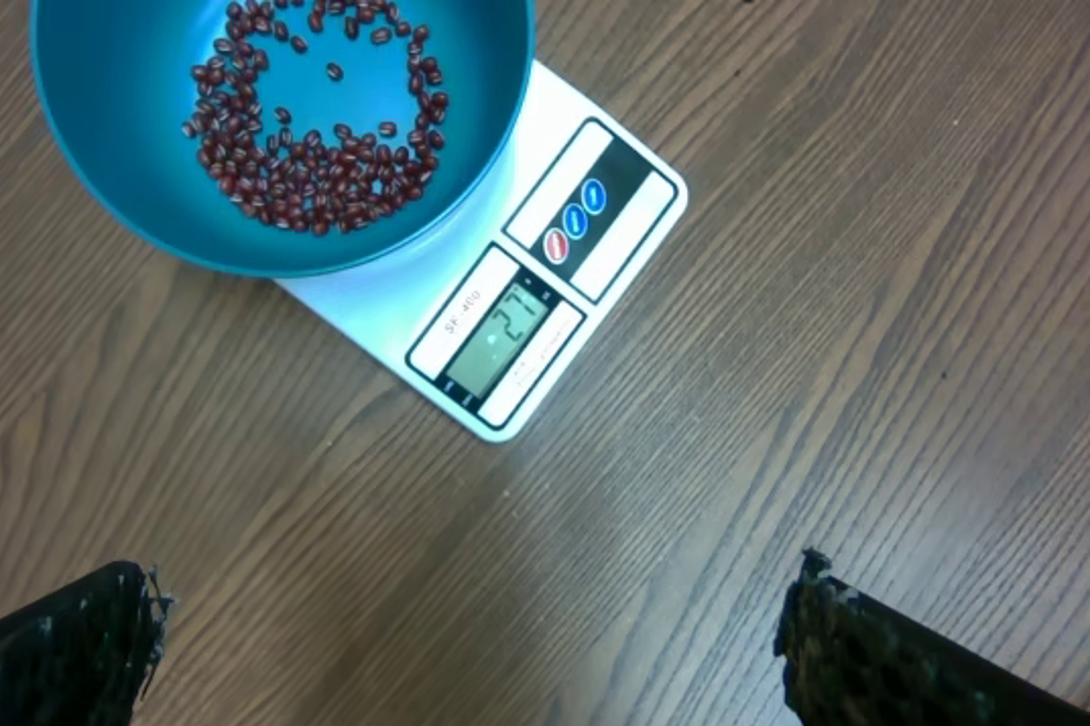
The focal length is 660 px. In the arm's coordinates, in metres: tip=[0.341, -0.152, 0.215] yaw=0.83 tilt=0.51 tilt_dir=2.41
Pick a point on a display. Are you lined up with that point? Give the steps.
Display: pixel (503, 334)
Going straight down, the gripper lands at: (475, 463)
Gap right in the picture ≈ 0.012 m
Gap up in the picture ≈ 0.060 m
Picture right, in the arm's axes = (cos(yaw), sin(yaw)) = (cos(0.83), sin(0.83)) = (0.675, 0.738)
Picture up, in the arm's axes = (-sin(yaw), cos(yaw)) = (-0.738, 0.675)
Move = gap right · picture right + gap up · picture up = 0.012 · (0.675, 0.738) + 0.060 · (-0.738, 0.675) = (-0.036, 0.049) m
New position = tip + move = (0.341, -0.152) + (-0.036, 0.049) = (0.305, -0.103) m
Length of the move = √((-0.036)² + 0.049²) = 0.061 m
Lined up (within 0.02 m)? 0.061 ≥ 0.02, so no
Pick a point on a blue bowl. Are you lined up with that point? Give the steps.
Blue bowl: pixel (118, 49)
Going straight down, the gripper lands at: (475, 463)
Gap right in the picture ≈ -0.139 m
Gap up in the picture ≈ 0.163 m
Picture right, in the arm's axes = (cos(yaw), sin(yaw)) = (cos(0.83), sin(0.83)) = (0.675, 0.738)
Picture up, in the arm's axes = (-sin(yaw), cos(yaw)) = (-0.738, 0.675)
Move = gap right · picture right + gap up · picture up = -0.139 · (0.675, 0.738) + 0.163 · (-0.738, 0.675) = (-0.214, 0.007) m
New position = tip + move = (0.341, -0.152) + (-0.214, 0.007) = (0.127, -0.145) m
Length of the move = √((-0.214)² + 0.007²) = 0.214 m
Lined up (within 0.02 m)? 0.214 ≥ 0.02, so no
